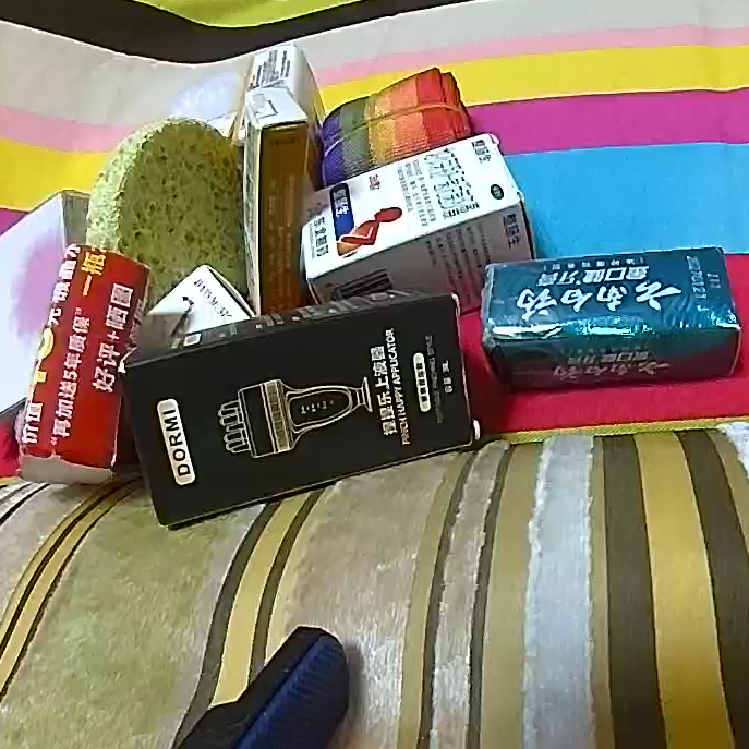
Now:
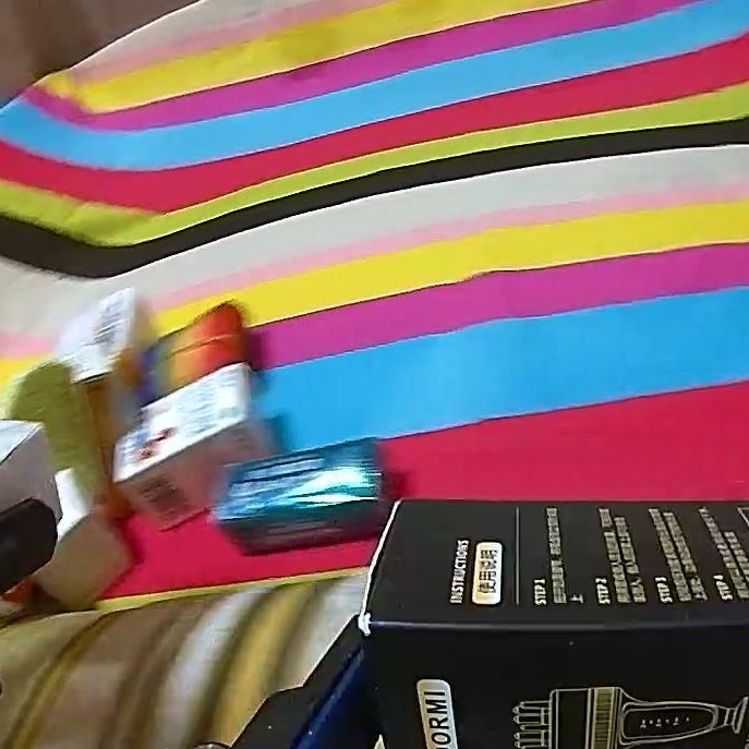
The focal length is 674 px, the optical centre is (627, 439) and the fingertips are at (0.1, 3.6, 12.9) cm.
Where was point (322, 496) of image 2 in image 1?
[660, 318]
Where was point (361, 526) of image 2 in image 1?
[699, 363]
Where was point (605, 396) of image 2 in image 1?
out of view
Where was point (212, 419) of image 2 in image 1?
[466, 198]
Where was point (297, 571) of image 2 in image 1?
[625, 418]
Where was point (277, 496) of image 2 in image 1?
[591, 312]
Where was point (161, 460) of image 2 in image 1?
[387, 249]
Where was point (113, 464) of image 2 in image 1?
[302, 254]
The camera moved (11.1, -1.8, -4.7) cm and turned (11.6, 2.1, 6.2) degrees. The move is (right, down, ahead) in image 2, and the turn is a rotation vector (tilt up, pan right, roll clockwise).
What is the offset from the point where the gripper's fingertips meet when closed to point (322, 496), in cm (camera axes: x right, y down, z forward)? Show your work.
Same point in image 1: (660, 318)
Lens distortion: too large to triangulate
Depth by eye ≈ 23.1 cm
Right of the camera ≈ -11.3 cm
Down from the camera ≈ 2.1 cm
From the fingertips = (right, down, depth) − fingertips = (-11.3, 2.1, 23.1) − (0.1, 3.6, 12.9) = (-11.4, -1.5, 10.2) cm
If I closed now, would that point be between the fingertips? no
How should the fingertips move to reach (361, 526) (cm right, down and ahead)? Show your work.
Same point in image 1: (699, 363)
Lens distortion: large, but it has little effect on this depth
Without the rotation = (699, 363) rotated by (-11.6, -2.1, -6.2) degrees = (673, 494)
Shift in x = 673 − 361 = 312 px
Pixels from centre = 673 − 627 = 46 px
Depth = (focal length × move right − pixels from centre × move ahead) / shift = (674 × 11.1 − 46 × (-4.7)) / 312 = (7481.4 − (-216.2)) / 312 = 7697.6 / 312 = 24.7 cm
Right of the camera ≈ -10.4 cm
Down from the camera ≈ 3.4 cm
From the fingertips = (right, down, depth) − fingertips = (-10.4, 3.4, 24.7) − (0.1, 3.6, 12.9) = (-10.5, -0.2, 11.8) cm
If I closed now, would that point be between the fingertips? no
